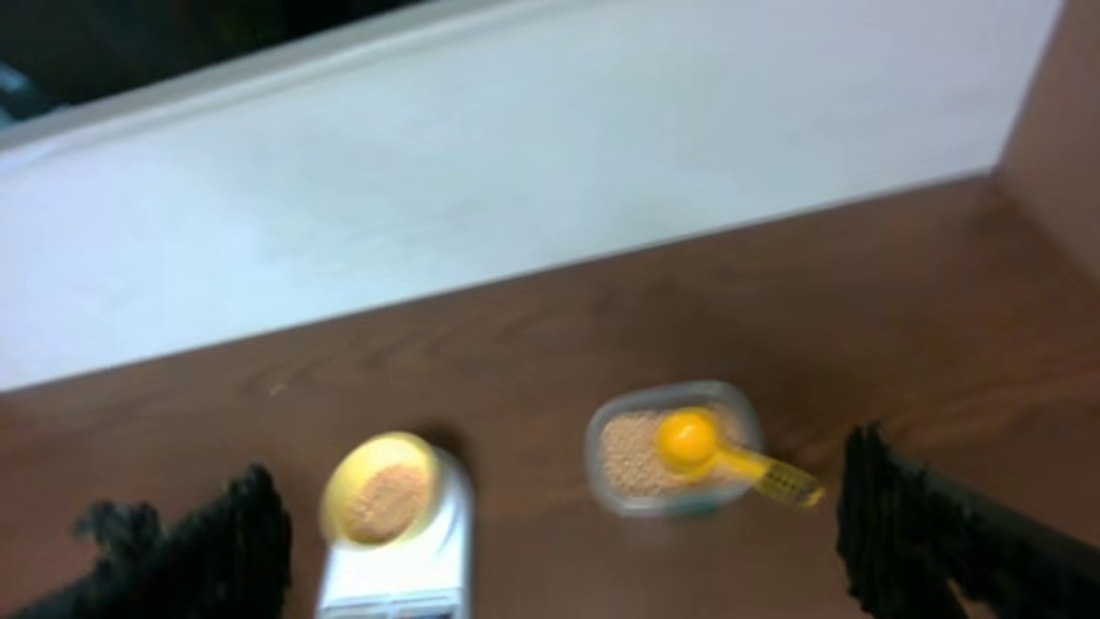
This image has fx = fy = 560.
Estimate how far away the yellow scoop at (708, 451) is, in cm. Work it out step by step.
Actual size ≈ 14.6 cm
Edge pixels: (662, 422), (786, 501)
Size in the image = sqrt((786 - 662)^2 + (501 - 422)^2) = 147 px
Distance = focal length * actual size / size in the image = 560 * 14.6 / 147 = 55.6 cm
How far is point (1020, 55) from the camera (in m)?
0.621
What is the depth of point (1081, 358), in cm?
57.1
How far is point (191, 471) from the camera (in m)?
0.751
